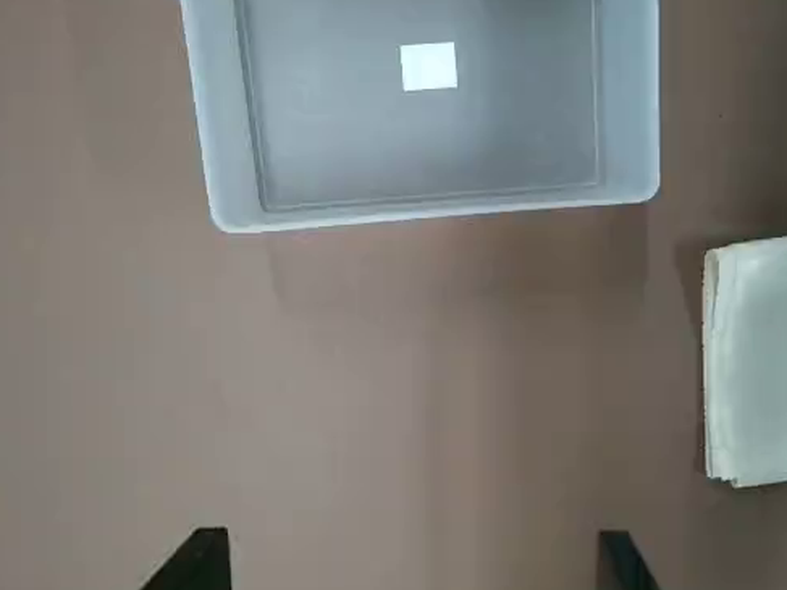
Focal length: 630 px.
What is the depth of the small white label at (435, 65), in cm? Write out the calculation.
True span ~ 4.5 cm
Edges: (403, 69), (456, 64)
Apparent span = sqrt((456 - 403)**2 + (69 - 64)**2) = 53 px
Distance = focal length * true span / apparent span = 630 * 4.5 / 53 = 53.5 cm
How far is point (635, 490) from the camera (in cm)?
61.5
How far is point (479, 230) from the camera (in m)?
0.555
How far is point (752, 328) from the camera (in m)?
0.572
